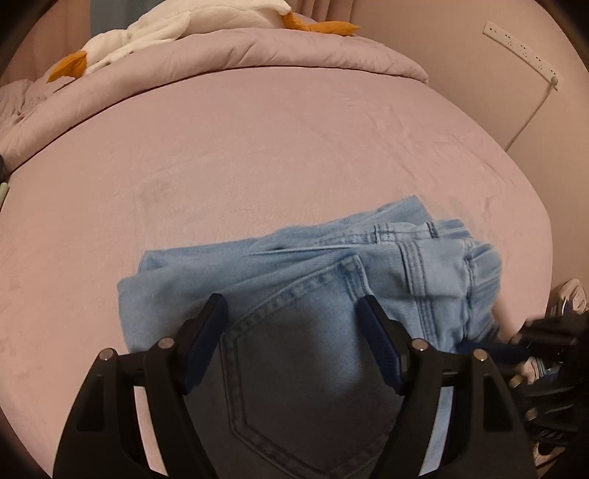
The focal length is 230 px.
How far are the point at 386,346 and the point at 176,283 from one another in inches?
3.98

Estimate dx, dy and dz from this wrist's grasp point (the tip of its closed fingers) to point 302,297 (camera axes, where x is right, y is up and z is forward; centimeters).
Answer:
(0.3, 0.8, -2.8)

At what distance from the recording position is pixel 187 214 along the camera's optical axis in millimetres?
145

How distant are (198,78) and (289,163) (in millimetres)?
264

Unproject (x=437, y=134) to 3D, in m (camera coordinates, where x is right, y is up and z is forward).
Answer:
(0.226, 0.169, 0.281)

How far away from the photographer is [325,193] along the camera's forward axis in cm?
17.3

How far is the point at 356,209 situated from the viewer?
16.9 cm

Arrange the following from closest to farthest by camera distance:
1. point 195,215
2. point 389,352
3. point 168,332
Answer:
point 389,352 → point 168,332 → point 195,215

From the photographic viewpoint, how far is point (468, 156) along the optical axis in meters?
0.269

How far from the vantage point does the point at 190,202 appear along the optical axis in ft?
0.493

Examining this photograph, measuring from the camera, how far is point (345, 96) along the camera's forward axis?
0.287m

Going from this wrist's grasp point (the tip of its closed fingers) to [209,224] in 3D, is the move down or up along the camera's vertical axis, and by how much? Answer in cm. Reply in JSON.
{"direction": "up", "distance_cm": 4.6}

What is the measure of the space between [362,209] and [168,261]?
141mm

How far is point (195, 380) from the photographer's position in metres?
0.063

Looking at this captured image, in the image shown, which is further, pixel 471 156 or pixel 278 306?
pixel 471 156

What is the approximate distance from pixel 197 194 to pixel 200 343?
0.115 m

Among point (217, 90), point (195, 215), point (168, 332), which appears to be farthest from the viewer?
point (217, 90)

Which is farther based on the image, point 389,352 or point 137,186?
point 137,186

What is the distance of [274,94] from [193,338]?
0.296 meters

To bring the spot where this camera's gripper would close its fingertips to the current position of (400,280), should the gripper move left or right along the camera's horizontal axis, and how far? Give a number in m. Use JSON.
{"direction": "right", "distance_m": 0.053}

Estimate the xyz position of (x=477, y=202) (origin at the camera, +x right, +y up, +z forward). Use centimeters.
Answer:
(22.4, 4.7, 20.9)

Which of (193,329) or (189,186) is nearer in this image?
(193,329)

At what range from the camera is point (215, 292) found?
105mm

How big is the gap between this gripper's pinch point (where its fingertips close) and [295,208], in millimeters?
65

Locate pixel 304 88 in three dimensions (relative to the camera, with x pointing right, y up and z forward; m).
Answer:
(0.014, 0.224, 0.280)

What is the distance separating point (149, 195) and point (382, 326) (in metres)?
0.177

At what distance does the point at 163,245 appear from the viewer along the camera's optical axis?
12.9cm
